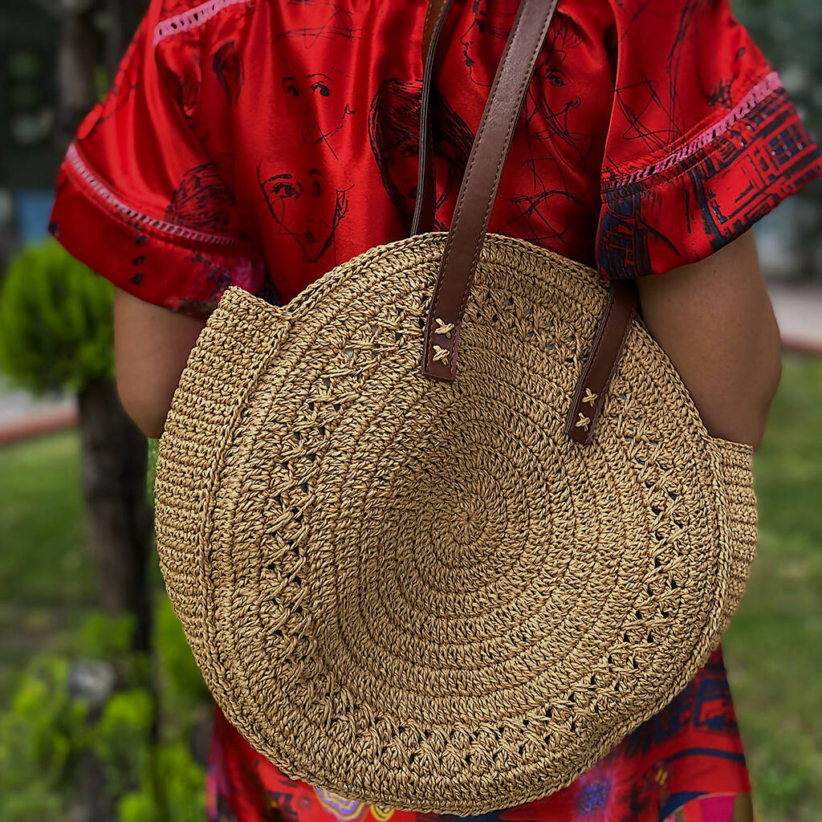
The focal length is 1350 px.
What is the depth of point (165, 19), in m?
1.106
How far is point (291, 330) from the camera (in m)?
1.028
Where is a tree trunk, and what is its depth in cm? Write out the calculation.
Position in the image: (117, 504)
Opposite edges: (100, 380), (135, 647)
Apparent span = √((135 − 100)² + (647 − 380)²) = 269 px
Physical span ≈ 40.0 cm
Depth = focal length × physical span / apparent span = 1350 × 40.0 / 269 = 200.7 cm
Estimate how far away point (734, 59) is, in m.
1.038
